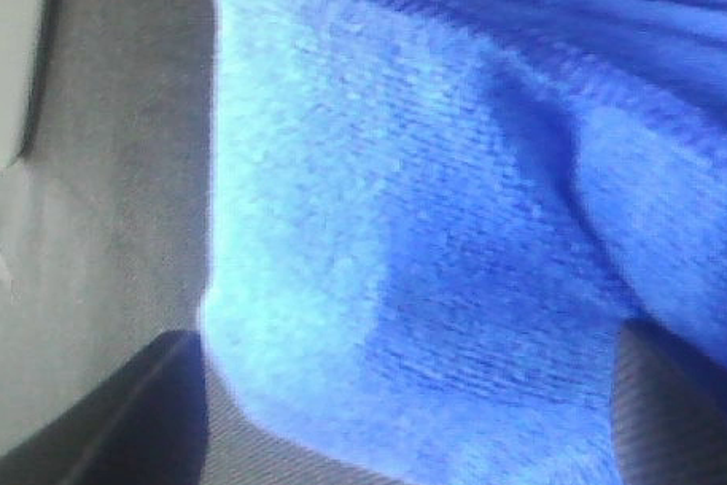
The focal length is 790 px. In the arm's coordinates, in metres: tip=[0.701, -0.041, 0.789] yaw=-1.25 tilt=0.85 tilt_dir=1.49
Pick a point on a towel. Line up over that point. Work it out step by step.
Towel: pixel (422, 220)
Spot straight below the gripper: (473, 361)
Error right in the image ≈ -0.007 m
Error up in the image ≈ 0.022 m
Image right, in the arm's axes = (cos(yaw), sin(yaw)) = (cos(-1.25), sin(-1.25)) = (0.315, -0.949)
Image up, in the arm's axes = (-sin(yaw), cos(yaw)) = (0.949, 0.315)
Move = error right * image right + error up * image up = -0.007 * (0.315, -0.949) + 0.022 * (0.949, 0.315) = (0.019, 0.014) m
Goal = tip + move = (0.701, -0.041) + (0.019, 0.014) = (0.720, -0.027) m
Distance to move = sqrt(0.019^2 + 0.014^2) = 0.024 m
Lined up before the move (within 0.02 m)? 0.024 >= 0.02, so no
